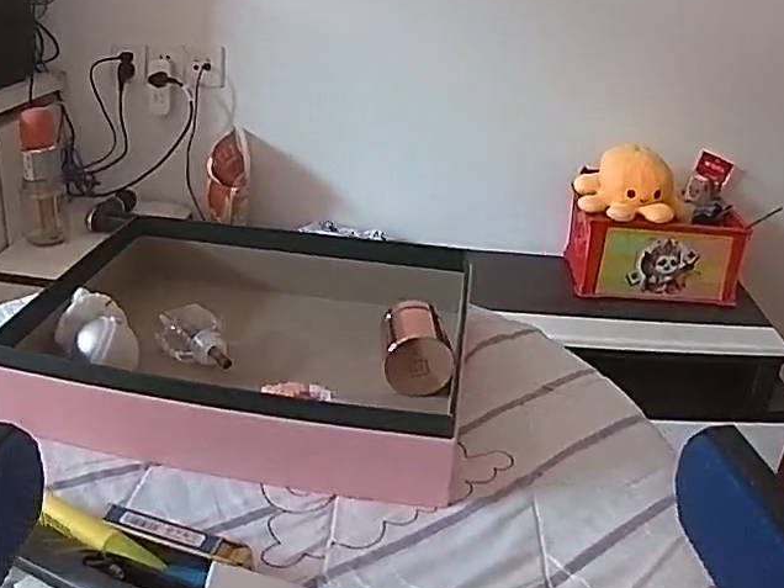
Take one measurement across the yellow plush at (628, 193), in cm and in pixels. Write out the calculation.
True size ≈ 14.0 cm
Edge pixels: (628, 144), (628, 221)
Size in pixels = 221 - 144 = 77 px
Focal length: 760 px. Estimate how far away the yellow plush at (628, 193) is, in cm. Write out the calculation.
Distance from the camera = focal length · true size / size in pixels = 760 · 14.0 / 77 = 138.2 cm
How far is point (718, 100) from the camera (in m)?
1.425
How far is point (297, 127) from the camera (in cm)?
155.4
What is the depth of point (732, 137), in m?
1.443
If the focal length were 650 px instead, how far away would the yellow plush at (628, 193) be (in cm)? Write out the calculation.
Distance from the camera = focal length · true size / size in pixels = 650 · 14.0 / 77 = 118.2 cm
